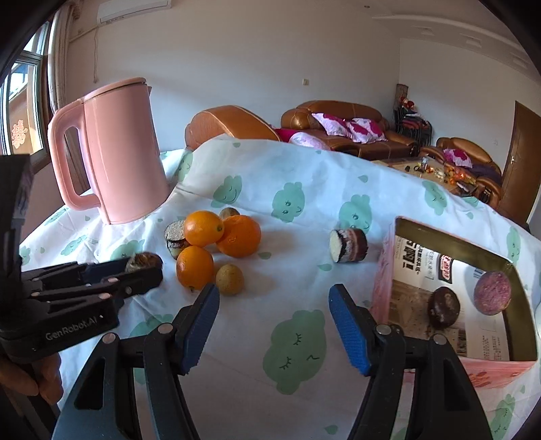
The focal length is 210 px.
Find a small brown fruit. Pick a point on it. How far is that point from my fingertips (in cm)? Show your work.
Where the fingertips would meet: at (274, 290), depth ≈ 12.9 cm
Small brown fruit: at (230, 278), depth ≈ 16.6 cm
Ahead = object depth − fingertip depth = 16.6 − 12.9 = 3.7 cm
Right of the fingertips ≈ -3.6 cm
Down from the fingertips ≈ 0.1 cm
Distance = √(ahead² + right² + down²) = √(3.7² + (-3.6)² + 0.1²) = 5.2 cm
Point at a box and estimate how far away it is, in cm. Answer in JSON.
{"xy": [416, 234], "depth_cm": 19.1}
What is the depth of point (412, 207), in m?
0.224
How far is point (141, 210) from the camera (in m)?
0.273
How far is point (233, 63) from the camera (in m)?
1.673
